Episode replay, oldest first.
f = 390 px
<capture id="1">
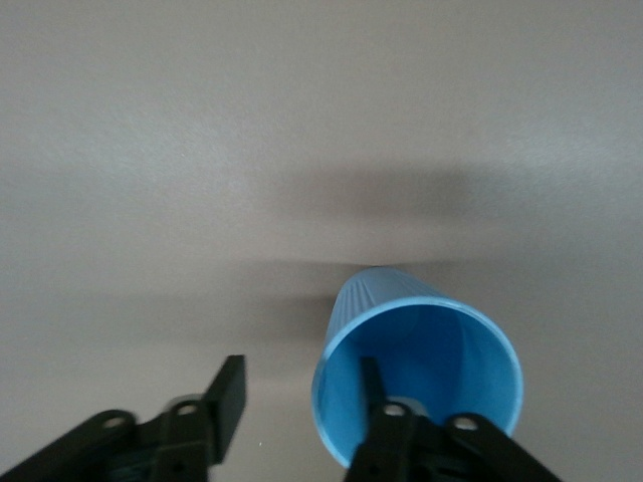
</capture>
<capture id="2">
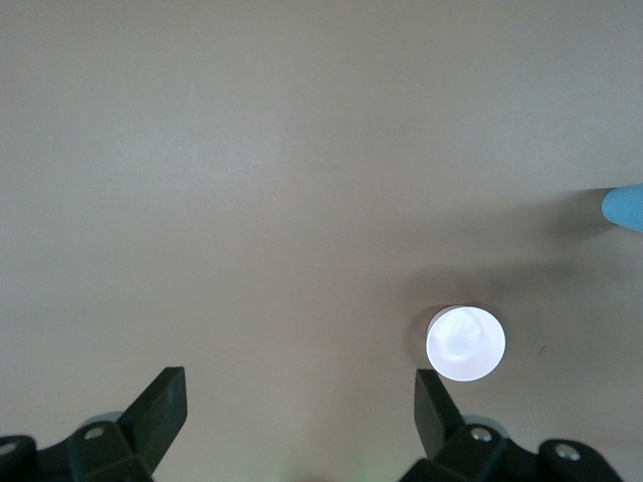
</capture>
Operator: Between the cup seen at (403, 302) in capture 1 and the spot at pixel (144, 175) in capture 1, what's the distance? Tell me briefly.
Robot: Around 7 inches, point to point.
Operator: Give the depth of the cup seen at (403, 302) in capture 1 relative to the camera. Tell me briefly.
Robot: Maybe 6 inches.
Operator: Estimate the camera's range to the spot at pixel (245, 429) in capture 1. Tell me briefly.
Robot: The depth is 10 inches.
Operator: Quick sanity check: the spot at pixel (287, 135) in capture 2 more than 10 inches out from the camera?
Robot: yes
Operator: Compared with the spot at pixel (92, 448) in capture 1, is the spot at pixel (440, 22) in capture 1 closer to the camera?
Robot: no
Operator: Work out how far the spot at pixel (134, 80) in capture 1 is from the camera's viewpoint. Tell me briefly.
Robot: I'd say 9 inches.
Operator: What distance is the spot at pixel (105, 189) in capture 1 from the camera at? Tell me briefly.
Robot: I'd say 9 inches.
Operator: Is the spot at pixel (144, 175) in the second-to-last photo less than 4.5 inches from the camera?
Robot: no
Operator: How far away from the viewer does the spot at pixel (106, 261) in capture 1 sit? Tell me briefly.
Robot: Approximately 10 inches.
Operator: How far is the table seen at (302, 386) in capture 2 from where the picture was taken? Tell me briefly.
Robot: 26 inches, roughly.
